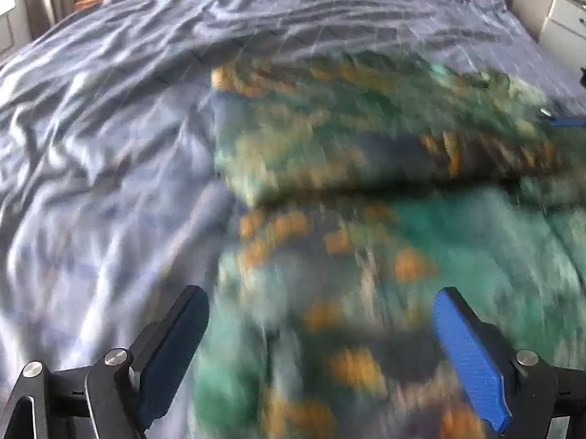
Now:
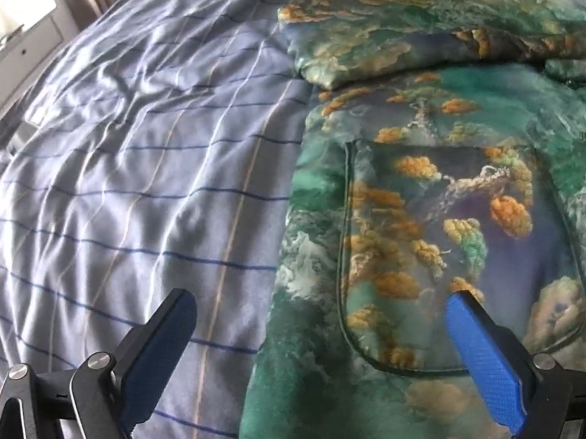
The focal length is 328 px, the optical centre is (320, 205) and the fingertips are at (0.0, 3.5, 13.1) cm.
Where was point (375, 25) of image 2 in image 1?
[322, 111]
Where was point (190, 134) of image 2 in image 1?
[83, 251]
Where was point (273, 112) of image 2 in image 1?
[180, 240]
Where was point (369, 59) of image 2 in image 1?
[307, 168]
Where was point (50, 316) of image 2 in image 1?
out of view
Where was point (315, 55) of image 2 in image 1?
[238, 150]
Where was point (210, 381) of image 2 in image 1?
out of view
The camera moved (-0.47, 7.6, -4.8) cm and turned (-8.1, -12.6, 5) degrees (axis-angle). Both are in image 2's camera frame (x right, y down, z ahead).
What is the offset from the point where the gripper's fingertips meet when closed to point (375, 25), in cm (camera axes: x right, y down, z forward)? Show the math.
In image 1: (322, 111)
Lens distortion: too large to triangulate
Estimated depth ≈ 27.6 cm
Right of the camera ≈ 5.2 cm
Down from the camera ≈ -17.2 cm
Offset = (right, down, depth) − fingertips = (5.2, -17.2, 27.6) − (0.0, 3.5, 13.1) = (5.2, -20.7, 14.5) cm
Would closing now pinch that exact spot? no
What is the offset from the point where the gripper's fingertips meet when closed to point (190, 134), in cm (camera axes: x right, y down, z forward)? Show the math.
In image 1: (83, 251)
Lens distortion: too large to triangulate
Estimated depth ≈ 26.4 cm
Right of the camera ≈ -11.3 cm
Down from the camera ≈ -6.1 cm
Offset = (right, down, depth) − fingertips = (-11.3, -6.1, 26.4) − (0.0, 3.5, 13.1) = (-11.3, -9.6, 13.3) cm
Would closing now pinch that exact spot? no
